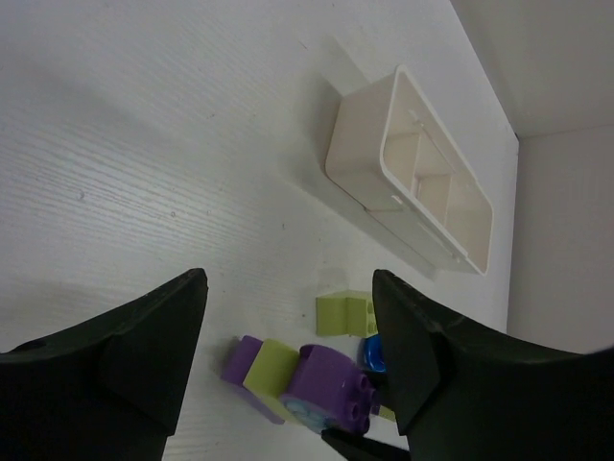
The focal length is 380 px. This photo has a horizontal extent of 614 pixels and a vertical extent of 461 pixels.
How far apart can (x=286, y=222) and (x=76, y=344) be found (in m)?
0.214

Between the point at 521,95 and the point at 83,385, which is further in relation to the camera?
the point at 521,95

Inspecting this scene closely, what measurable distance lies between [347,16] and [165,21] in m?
0.197

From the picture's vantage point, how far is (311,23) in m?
0.307

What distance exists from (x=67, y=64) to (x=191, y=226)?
0.099 m

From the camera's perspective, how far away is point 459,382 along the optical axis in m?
0.071

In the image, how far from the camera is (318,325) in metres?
0.311

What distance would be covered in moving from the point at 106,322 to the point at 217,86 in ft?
0.615

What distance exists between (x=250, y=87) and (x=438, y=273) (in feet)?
1.169

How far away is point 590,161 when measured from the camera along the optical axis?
78.8 cm

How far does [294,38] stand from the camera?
0.954 feet

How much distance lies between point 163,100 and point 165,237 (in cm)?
7.8

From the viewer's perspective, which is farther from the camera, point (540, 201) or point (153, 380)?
point (540, 201)

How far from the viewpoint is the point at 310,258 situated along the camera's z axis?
30.5 centimetres

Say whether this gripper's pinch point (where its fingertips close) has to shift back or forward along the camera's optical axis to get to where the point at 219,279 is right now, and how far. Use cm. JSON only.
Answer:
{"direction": "forward", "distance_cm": 8.9}

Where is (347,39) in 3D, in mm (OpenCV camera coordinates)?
(36, -182, 346)

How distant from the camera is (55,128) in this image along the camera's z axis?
17.1 cm

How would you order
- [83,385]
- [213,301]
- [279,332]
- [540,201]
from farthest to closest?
[540,201]
[279,332]
[213,301]
[83,385]

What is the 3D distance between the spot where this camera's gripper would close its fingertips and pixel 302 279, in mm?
149

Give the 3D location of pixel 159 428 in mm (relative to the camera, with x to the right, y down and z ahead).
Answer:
(-41, 53, 102)

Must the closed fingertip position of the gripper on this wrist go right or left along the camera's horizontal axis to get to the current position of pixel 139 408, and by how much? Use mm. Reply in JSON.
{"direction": "left", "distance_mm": 35}

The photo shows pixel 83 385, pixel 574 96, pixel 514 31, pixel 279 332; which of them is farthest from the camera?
pixel 574 96

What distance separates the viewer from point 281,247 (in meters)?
0.280

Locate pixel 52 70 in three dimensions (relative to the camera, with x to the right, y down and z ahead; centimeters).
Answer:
(-11.8, -7.6, 17.0)

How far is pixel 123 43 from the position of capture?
19.4cm

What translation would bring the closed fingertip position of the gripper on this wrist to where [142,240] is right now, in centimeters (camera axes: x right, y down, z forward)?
(-8.4, -1.4, 5.2)

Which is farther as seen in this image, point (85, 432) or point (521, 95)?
point (521, 95)
